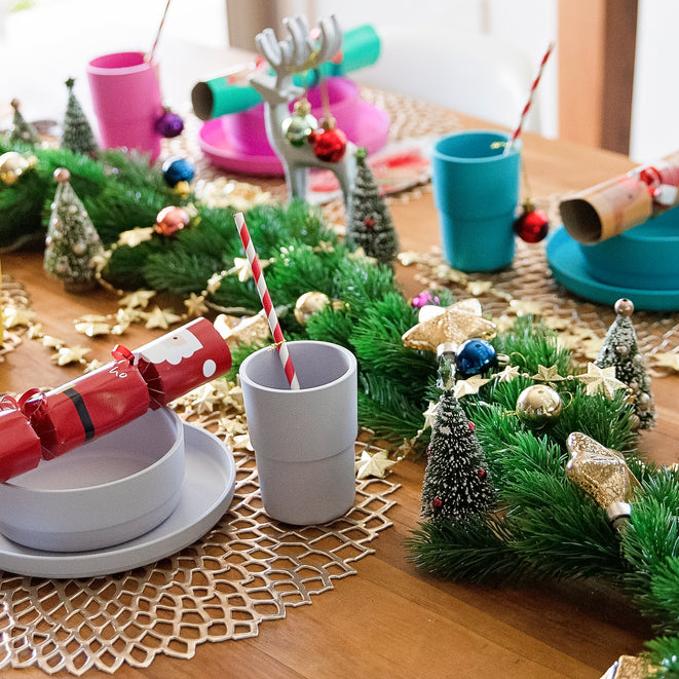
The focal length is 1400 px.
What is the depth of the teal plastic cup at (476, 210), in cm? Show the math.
Opposite edges: (475, 131), (475, 272)
Physical size ≈ 12.0 cm
Size in the image = 272 - 131 = 141 px
Distance = focal length × physical size / size in the image = 1400 × 12.0 / 141 = 119.1 cm
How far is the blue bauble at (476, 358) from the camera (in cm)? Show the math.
Opposite edges: (454, 359), (497, 359)
Physical size ≈ 2.9 cm
Size in the image = 497 - 454 = 43 px
Distance = focal length × physical size / size in the image = 1400 × 2.9 / 43 = 94.4 cm
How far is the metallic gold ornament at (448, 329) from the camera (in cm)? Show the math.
Opposite edges: (401, 338), (495, 323)
Physical size ≈ 6.6 cm
Size in the image = √((495 - 401)² + (338 - 323)²) = 95 px
Distance = focal length × physical size / size in the image = 1400 × 6.6 / 95 = 97.3 cm
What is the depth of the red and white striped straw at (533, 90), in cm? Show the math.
Opposite edges: (553, 42), (508, 149)
Physical size ≈ 9.9 cm
Size in the image = √((553 - 508)² + (149 - 42)²) = 116 px
Distance = focal length × physical size / size in the image = 1400 × 9.9 / 116 = 119.5 cm
